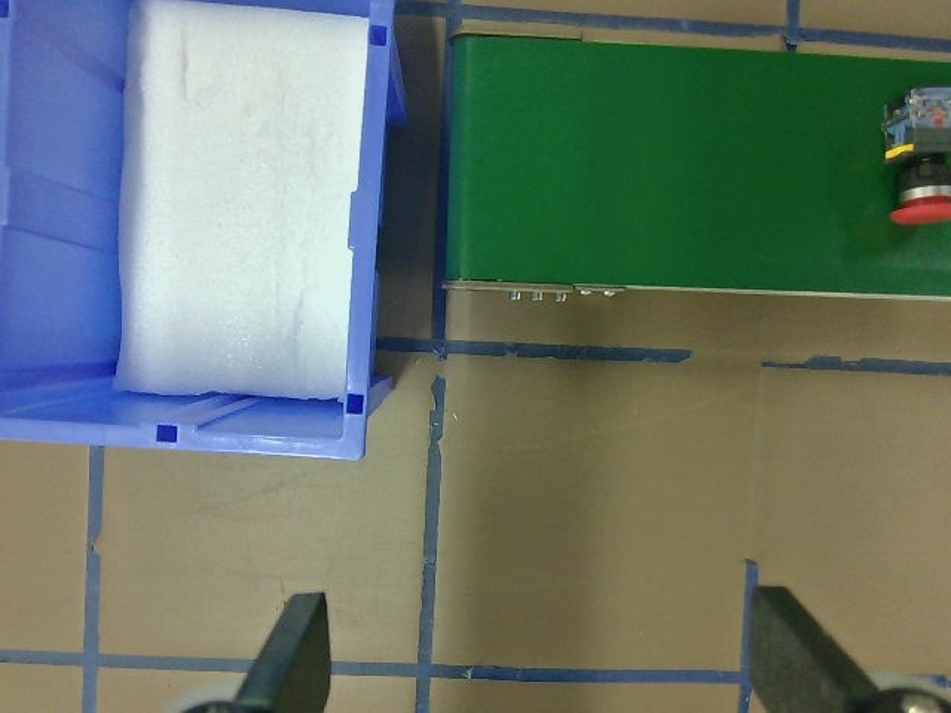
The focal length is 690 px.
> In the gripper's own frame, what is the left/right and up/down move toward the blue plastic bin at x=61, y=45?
left by 0.250 metres; up by 0.207 metres
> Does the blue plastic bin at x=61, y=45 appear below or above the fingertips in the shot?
above
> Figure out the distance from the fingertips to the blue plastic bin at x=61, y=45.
0.409 metres
